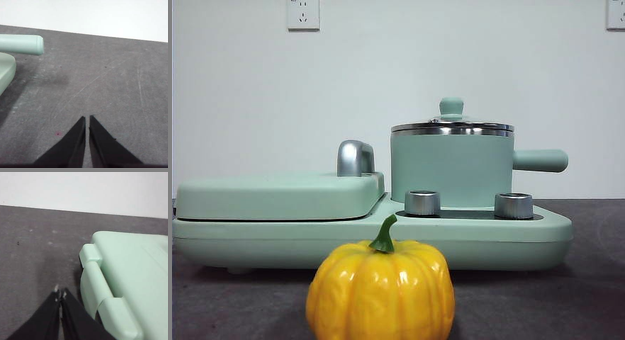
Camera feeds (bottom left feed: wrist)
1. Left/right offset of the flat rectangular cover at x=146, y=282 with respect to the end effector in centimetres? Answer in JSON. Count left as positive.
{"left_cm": -10}
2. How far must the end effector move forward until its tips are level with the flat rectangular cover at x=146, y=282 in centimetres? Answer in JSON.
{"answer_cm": 9}
